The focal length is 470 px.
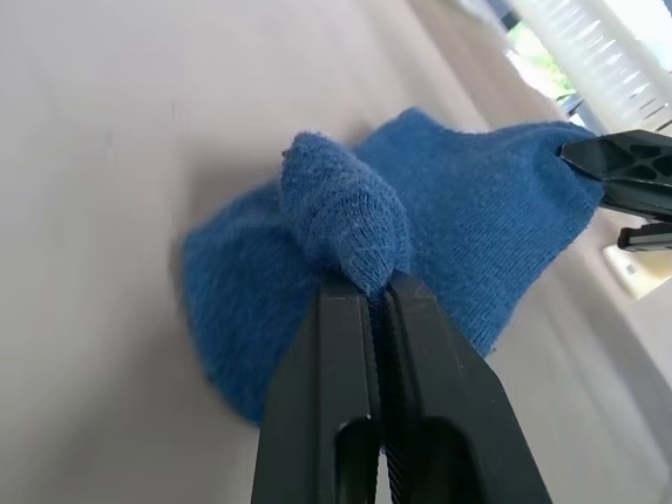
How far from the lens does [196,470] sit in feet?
0.277

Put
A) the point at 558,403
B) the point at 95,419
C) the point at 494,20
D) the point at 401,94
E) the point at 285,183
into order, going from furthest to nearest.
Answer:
the point at 494,20 → the point at 401,94 → the point at 558,403 → the point at 285,183 → the point at 95,419

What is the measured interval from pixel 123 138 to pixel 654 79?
0.300 m

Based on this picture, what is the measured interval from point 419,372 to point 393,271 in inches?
1.19

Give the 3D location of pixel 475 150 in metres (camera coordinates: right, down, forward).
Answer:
(0.050, -0.036, 0.166)

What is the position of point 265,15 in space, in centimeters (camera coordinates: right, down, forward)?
(-3.1, -10.3, 19.7)

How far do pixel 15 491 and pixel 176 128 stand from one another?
93 mm

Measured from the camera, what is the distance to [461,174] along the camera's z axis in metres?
0.155

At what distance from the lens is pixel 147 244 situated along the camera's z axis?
0.102 m

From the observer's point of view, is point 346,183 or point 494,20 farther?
point 494,20

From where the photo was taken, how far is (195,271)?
0.105 metres

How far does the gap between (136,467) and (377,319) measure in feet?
0.161

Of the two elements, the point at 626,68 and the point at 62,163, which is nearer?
the point at 62,163

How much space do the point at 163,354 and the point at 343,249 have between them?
0.042 metres

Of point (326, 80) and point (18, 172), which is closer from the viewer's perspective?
point (18, 172)

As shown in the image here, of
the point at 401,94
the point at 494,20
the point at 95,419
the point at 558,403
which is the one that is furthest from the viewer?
the point at 494,20

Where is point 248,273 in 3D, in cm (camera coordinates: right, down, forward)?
(-2.1, 0.5, 10.9)

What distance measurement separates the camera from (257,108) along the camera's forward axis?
0.157 meters

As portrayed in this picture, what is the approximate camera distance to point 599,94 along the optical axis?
29.5cm

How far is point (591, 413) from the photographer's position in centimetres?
20.7

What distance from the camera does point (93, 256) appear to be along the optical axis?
3.64 inches

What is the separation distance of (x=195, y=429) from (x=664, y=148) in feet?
0.554

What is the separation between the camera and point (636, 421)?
235 mm
